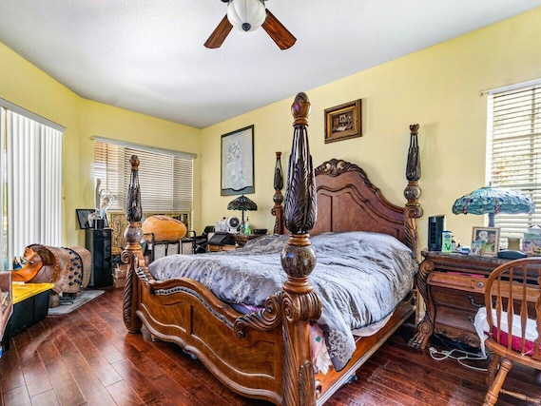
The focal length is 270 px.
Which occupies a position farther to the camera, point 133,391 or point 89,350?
point 89,350

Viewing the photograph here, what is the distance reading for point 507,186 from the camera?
2480 mm

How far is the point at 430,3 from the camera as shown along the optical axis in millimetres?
2217

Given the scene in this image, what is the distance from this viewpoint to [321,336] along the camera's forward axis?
4.51ft

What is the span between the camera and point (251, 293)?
5.21 ft

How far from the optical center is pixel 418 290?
244cm

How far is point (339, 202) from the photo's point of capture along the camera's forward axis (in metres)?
3.36

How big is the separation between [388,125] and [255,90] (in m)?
1.81

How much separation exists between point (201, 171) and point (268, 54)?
3114 mm

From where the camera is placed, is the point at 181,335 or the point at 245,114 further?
the point at 245,114

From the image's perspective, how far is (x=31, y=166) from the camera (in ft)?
10.3

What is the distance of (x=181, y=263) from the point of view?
7.09ft

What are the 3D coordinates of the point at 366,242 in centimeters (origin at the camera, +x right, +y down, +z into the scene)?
(87, 36, 251)

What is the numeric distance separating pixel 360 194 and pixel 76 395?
304cm

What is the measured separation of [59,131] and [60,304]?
7.39 feet

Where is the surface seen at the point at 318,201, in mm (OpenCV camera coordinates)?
(621, -26, 3549)

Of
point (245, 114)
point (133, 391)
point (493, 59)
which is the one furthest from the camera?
point (245, 114)

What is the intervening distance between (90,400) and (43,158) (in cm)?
305

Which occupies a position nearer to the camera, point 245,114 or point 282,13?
point 282,13

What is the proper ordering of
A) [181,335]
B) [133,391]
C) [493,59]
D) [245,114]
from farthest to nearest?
[245,114]
[493,59]
[181,335]
[133,391]

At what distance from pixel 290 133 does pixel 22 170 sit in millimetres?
3392

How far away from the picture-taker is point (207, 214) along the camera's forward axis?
5.35m

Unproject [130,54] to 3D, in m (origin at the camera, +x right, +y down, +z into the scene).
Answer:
(-1.48, -1.57, 2.79)
